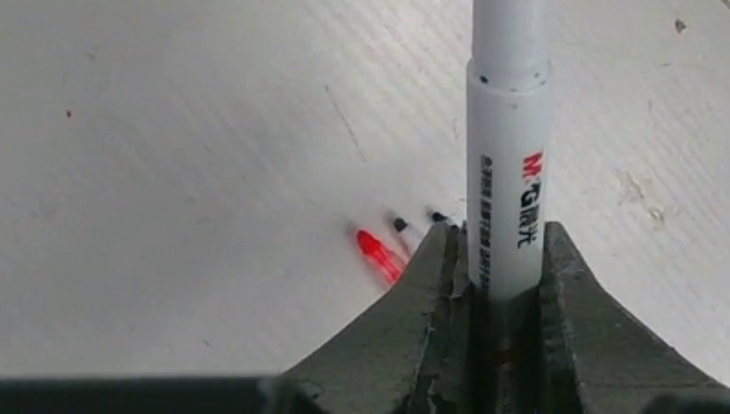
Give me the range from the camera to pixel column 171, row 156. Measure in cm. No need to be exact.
21cm
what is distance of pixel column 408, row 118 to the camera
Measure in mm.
219mm
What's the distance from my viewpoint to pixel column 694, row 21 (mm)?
224mm
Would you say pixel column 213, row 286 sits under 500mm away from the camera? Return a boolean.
true
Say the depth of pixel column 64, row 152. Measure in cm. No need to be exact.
21cm
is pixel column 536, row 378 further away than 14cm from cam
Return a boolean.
false
